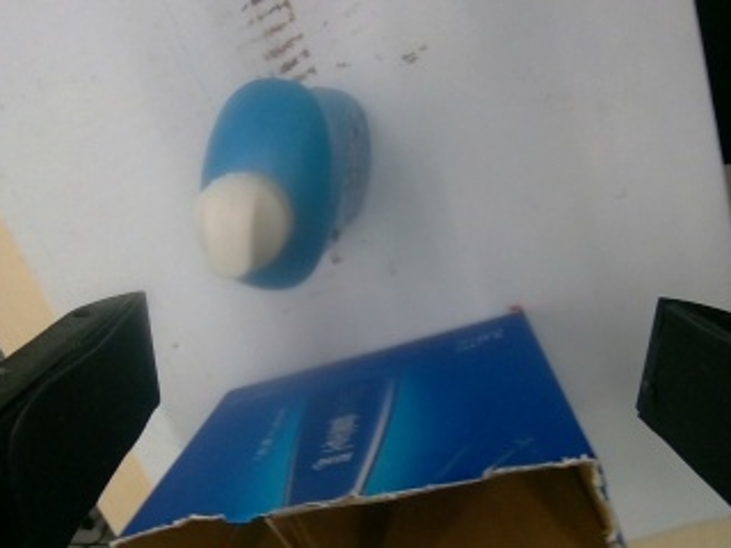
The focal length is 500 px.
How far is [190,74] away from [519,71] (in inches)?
8.61

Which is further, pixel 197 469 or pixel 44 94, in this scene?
pixel 44 94

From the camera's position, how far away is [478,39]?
31.3 cm

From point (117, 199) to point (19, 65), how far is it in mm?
115

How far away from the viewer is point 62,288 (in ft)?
1.309

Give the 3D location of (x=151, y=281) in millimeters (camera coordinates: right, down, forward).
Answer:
(-170, 6, 388)

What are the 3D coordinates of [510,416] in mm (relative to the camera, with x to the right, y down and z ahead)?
(73, 72, 252)

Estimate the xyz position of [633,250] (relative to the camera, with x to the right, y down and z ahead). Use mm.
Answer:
(182, -16, 343)

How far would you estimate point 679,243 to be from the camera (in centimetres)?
33.9

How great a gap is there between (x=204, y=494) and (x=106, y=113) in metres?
0.271

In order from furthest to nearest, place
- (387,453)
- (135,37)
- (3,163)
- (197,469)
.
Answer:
(3,163)
(135,37)
(197,469)
(387,453)

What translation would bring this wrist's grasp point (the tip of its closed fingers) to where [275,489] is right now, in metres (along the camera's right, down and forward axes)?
(-0.052, 0.105, 0.143)

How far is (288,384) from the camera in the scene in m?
0.378

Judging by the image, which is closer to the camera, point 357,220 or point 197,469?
point 197,469

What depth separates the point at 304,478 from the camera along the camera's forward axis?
0.258m

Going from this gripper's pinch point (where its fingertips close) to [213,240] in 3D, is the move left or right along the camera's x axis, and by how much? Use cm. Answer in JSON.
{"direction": "left", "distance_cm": 5.5}

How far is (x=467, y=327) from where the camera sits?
0.368m

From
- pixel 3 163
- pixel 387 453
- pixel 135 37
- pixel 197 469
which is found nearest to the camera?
pixel 387 453

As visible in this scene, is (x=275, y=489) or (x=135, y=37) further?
(x=135, y=37)

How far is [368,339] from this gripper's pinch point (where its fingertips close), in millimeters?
272

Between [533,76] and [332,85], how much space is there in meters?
0.129

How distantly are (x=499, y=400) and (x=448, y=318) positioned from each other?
108mm

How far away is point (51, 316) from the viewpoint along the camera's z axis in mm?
419

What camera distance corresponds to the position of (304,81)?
1.083ft

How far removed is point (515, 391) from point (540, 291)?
10.9cm

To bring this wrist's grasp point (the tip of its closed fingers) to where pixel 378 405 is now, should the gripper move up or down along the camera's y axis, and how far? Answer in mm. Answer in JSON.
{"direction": "down", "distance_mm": 73}

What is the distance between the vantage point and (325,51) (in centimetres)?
32.3
